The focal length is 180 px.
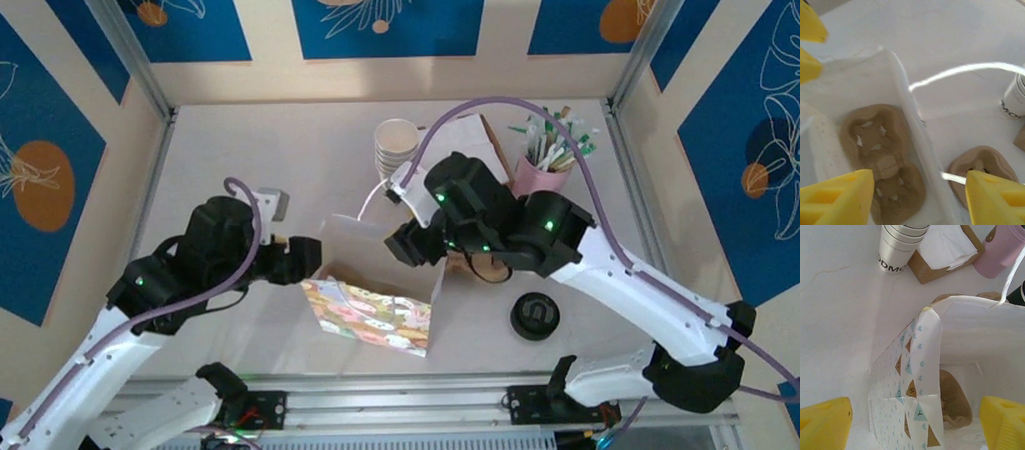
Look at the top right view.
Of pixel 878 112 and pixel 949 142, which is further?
pixel 949 142

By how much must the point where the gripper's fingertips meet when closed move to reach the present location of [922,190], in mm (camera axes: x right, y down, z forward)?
(16, 116, 257)

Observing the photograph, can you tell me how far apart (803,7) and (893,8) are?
44.4cm

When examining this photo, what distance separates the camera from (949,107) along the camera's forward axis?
442mm

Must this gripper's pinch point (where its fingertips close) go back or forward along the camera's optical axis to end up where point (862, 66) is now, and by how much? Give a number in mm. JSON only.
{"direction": "forward", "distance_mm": 117}

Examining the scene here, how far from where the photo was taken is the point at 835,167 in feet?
0.803

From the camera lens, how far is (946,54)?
0.499 m

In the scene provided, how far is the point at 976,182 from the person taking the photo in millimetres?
79

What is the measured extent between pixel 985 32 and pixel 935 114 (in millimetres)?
293

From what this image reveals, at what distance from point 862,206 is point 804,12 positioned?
0.199m

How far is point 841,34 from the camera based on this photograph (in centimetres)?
54.1

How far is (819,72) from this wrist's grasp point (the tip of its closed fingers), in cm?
12.6

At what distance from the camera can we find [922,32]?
532 millimetres

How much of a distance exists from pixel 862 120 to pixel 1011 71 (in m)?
0.396

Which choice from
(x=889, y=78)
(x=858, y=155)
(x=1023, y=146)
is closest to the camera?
(x=889, y=78)

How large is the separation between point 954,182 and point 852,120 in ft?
0.649

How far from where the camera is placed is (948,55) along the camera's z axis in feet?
1.630

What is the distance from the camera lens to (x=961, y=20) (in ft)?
1.777

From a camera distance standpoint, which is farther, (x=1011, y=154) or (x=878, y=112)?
(x=1011, y=154)

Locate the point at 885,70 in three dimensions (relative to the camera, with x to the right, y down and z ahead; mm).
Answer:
(-33, -51, 227)

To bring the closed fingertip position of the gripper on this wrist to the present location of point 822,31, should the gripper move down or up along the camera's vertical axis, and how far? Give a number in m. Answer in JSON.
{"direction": "up", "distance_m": 0.123}

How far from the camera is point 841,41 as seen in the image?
53.2 cm

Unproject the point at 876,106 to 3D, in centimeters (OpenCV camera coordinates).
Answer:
(-6.0, -1.1, 30.9)

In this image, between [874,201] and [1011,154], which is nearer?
[874,201]

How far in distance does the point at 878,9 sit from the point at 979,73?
37.0 cm

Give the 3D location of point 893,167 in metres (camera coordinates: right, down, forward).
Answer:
(-0.034, 0.096, 0.322)

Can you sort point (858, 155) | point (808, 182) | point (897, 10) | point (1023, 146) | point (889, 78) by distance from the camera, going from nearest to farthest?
point (808, 182)
point (889, 78)
point (858, 155)
point (1023, 146)
point (897, 10)
